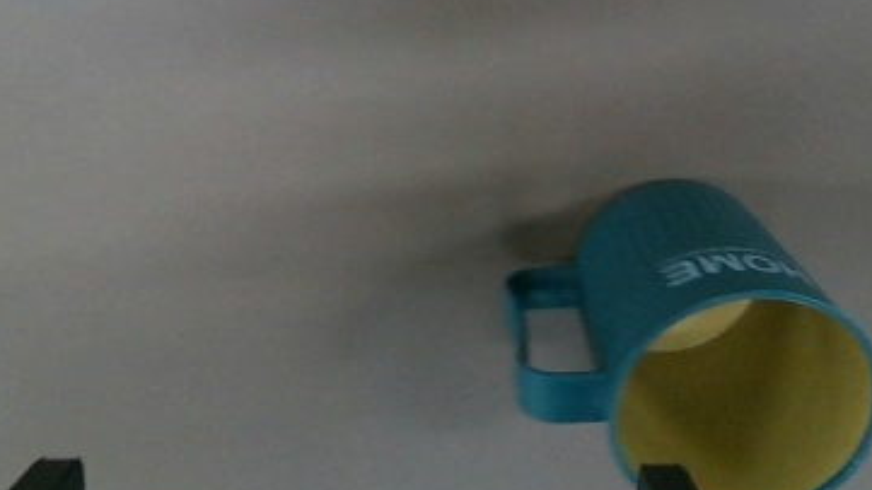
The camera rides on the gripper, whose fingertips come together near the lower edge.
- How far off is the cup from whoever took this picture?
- About 13.6 inches.
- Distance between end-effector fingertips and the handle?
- The handle is 5.4 inches away.
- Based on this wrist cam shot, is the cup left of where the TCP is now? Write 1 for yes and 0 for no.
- 0
